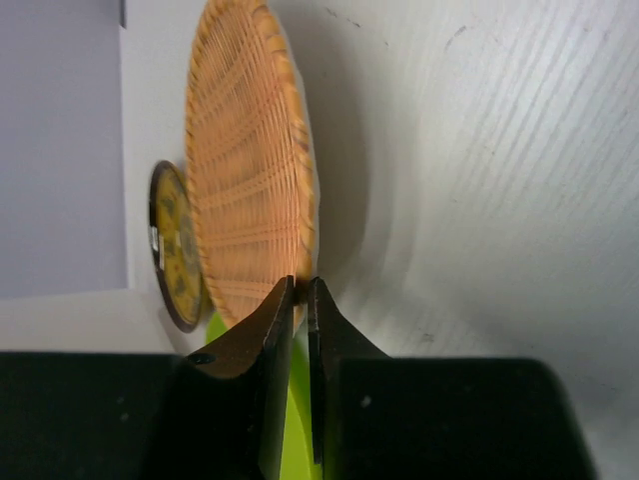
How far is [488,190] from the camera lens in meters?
0.12

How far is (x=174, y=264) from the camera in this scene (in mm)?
389

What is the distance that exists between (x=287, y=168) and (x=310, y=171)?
0.04 metres

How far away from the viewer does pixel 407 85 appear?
13.6cm

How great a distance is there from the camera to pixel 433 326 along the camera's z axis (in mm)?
140

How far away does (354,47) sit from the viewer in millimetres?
154

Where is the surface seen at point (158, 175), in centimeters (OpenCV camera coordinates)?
(-14.9, -6.5, 35.9)

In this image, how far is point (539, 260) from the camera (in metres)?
0.11

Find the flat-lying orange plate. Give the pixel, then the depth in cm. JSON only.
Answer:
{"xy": [245, 201], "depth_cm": 22.2}

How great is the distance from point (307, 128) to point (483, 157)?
6.1 cm

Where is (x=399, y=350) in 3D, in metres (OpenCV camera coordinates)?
(0.032, 0.042, 0.155)

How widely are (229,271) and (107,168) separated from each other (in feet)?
1.35

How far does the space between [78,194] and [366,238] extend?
53.3 centimetres

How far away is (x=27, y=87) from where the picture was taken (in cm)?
45.5

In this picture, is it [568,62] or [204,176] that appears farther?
[204,176]

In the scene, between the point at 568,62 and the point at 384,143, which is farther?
the point at 384,143

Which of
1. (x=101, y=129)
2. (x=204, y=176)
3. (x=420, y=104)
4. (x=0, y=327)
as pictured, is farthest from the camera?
(x=101, y=129)

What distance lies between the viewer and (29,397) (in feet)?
0.10
